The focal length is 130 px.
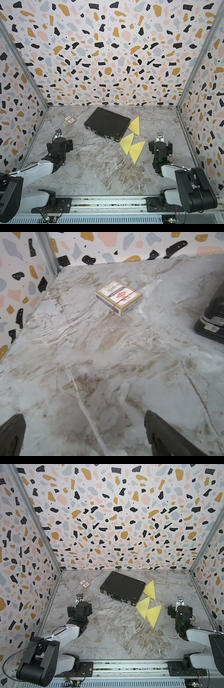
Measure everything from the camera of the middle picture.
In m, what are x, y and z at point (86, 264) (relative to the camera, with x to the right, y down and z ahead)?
(-0.094, -0.260, 0.438)

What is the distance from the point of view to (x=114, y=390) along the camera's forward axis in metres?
0.188

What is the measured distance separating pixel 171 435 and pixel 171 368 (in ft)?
0.460

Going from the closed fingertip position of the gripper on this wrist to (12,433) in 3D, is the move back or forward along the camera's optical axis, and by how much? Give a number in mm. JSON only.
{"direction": "back", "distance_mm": 24}

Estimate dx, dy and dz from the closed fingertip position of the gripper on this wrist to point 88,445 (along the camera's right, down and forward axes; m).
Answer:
(-0.009, 0.066, 0.060)

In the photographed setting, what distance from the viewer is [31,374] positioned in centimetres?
20.2

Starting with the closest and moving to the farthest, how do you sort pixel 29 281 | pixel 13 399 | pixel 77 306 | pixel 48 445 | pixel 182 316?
pixel 48 445 → pixel 13 399 → pixel 182 316 → pixel 77 306 → pixel 29 281

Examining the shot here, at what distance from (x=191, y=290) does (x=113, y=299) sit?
157 millimetres

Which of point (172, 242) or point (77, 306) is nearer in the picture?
point (77, 306)

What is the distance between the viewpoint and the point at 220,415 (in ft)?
0.575

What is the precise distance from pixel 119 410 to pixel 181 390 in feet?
0.283

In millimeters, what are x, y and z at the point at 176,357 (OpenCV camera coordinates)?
(93, 20, 217)

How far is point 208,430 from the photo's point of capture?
166mm

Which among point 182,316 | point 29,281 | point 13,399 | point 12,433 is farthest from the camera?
point 29,281

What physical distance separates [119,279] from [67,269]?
0.190 meters

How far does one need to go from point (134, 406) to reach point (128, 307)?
0.173 metres

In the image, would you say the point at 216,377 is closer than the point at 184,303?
Yes

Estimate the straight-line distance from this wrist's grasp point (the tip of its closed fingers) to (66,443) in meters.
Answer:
0.098

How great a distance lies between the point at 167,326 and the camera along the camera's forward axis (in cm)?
25.0

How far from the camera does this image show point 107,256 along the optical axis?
41.6 cm

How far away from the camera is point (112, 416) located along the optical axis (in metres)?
0.170

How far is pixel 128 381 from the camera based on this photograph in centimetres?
19.6

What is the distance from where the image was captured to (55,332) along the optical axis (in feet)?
0.832

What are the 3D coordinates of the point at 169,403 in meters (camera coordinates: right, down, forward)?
(0.071, 0.072, 0.181)

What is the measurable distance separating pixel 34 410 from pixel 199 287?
0.375m

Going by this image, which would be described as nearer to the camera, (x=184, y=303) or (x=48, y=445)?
(x=48, y=445)

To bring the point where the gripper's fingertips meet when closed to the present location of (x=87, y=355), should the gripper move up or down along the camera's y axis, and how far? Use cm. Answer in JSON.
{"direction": "up", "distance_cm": 3.4}
